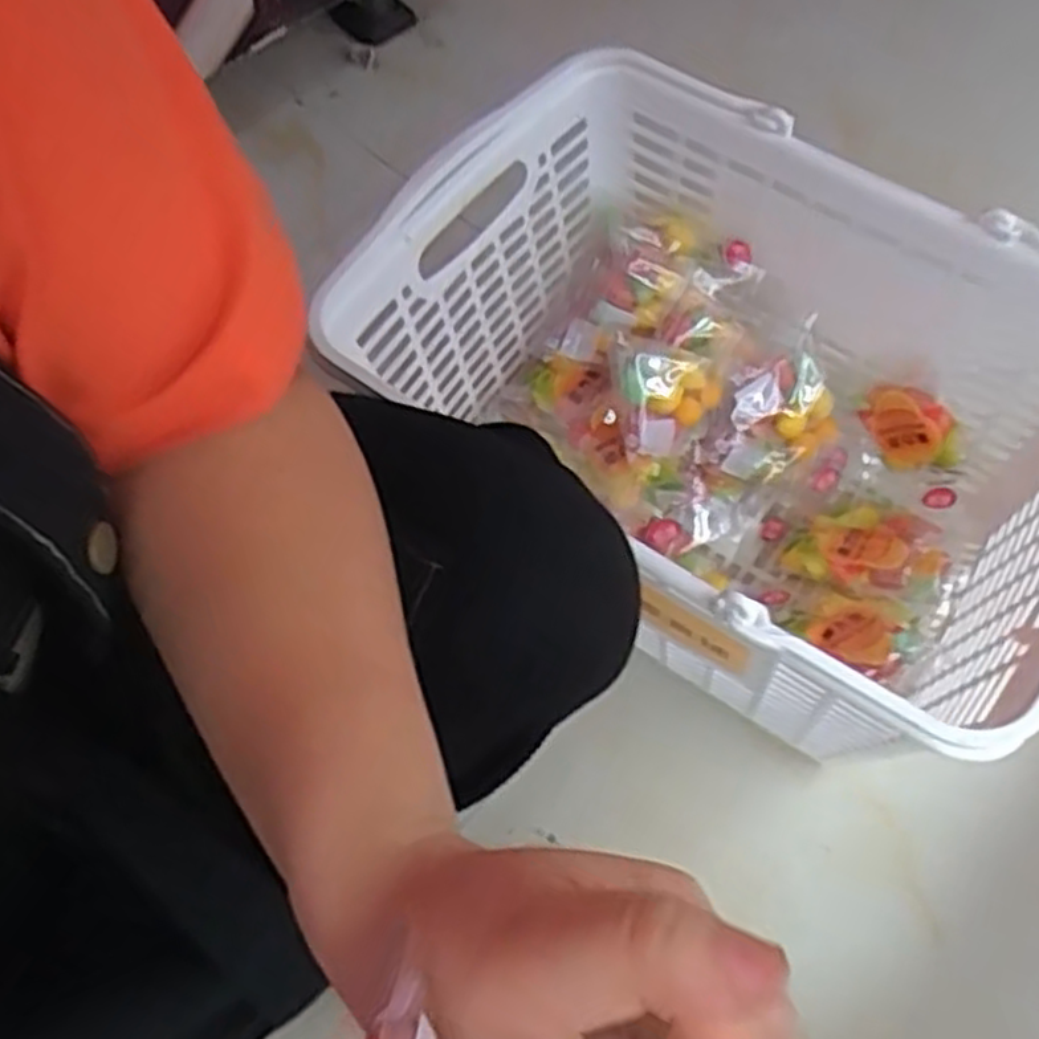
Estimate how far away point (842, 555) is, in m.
0.644
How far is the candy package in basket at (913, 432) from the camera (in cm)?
69.1
